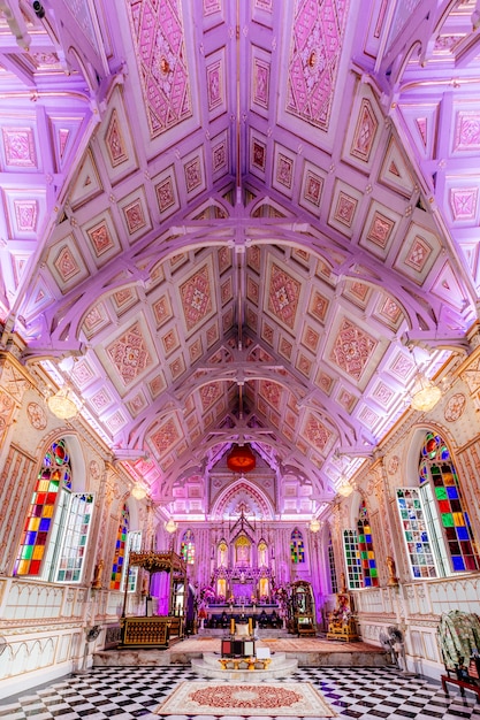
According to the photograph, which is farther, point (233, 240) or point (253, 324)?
point (253, 324)

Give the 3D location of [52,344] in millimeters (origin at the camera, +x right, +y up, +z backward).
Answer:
(-3575, 296, -7418)

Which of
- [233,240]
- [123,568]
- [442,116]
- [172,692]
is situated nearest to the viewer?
[442,116]

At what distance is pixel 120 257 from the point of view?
9102mm

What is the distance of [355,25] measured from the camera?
624 cm

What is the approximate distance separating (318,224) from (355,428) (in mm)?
6470

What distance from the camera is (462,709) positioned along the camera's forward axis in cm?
604

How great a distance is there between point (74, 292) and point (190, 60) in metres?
5.18

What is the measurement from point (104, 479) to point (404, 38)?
1188 centimetres

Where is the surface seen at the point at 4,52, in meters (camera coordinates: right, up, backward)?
(-2.87, 3.75, -4.74)

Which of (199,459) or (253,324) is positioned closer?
(253,324)

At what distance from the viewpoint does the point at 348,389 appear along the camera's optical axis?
474 inches

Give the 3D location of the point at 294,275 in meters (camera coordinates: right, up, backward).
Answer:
(1.58, 2.47, -11.37)

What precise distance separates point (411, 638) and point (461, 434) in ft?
18.6

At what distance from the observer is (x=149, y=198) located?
28.9 feet

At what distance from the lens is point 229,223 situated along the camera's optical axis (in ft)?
31.7

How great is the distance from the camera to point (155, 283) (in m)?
10.5

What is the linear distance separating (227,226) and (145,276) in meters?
2.44

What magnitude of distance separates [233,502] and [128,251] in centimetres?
1749

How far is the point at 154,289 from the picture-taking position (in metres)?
10.5

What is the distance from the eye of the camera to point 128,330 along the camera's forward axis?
34.6 ft

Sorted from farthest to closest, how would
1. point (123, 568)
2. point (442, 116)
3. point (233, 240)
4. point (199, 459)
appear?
1. point (199, 459)
2. point (123, 568)
3. point (233, 240)
4. point (442, 116)

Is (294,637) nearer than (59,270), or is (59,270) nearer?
(59,270)
